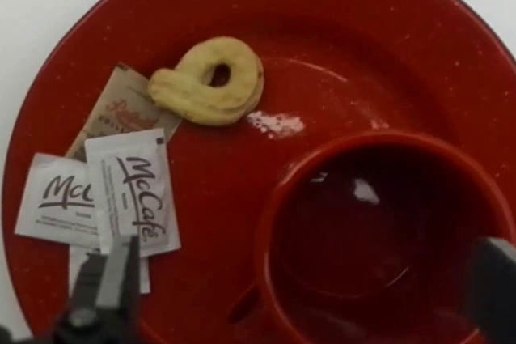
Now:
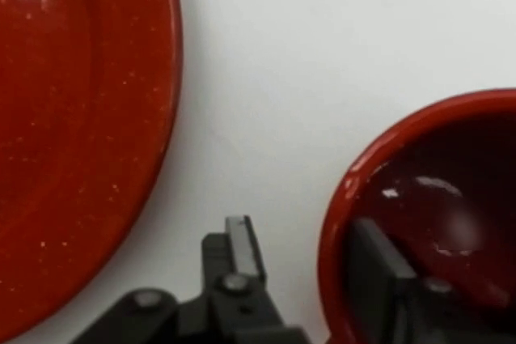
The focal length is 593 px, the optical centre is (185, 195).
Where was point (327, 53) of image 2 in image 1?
out of view
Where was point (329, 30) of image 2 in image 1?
out of view
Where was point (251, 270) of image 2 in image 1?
on the gripper
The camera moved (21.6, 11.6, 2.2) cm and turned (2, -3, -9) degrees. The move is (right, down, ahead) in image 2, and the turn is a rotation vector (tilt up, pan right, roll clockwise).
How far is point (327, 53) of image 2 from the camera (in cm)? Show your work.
Same point in image 1: out of view, so can't triangulate
Depth ≈ 24.2 cm
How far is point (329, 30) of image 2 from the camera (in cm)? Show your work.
Same point in image 1: out of view, so can't triangulate
Depth ≈ 24.2 cm
